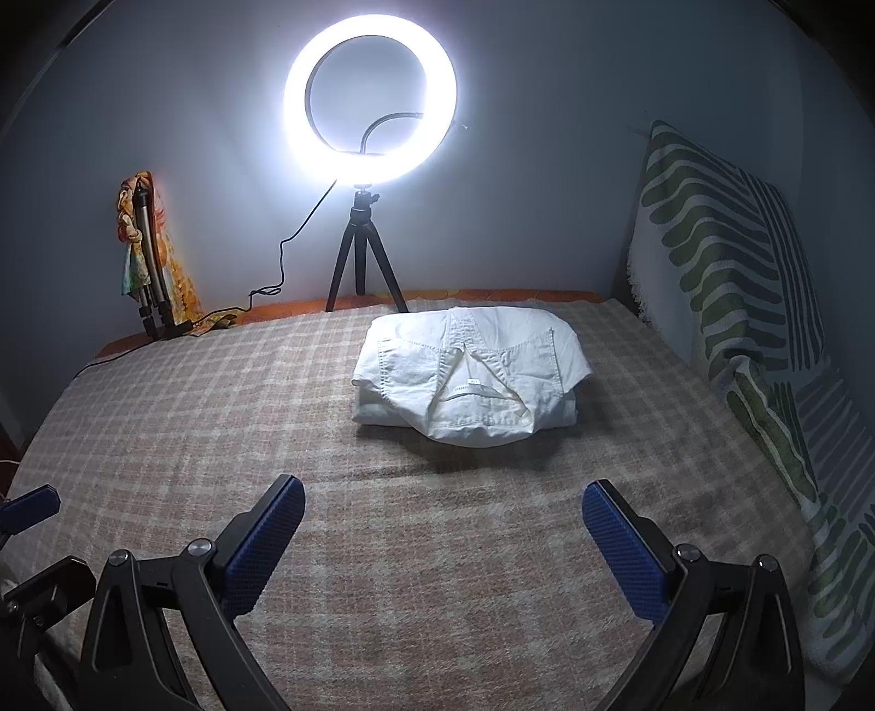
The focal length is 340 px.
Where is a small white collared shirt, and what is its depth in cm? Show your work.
Position in the image: (487, 376)
Edges: (352, 379), (587, 375)
Size in pixels = sqrt((587 - 352)^2 + (379 - 375)^2) = 235 px
Real size: about 25.3 cm
Distance = focal length * real size / size in pixels = 340 * 25.3 / 235 = 36.6 cm
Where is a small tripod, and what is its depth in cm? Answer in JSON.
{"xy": [360, 228], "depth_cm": 50.0}
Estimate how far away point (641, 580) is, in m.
0.062
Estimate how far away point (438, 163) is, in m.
0.500
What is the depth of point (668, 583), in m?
0.054
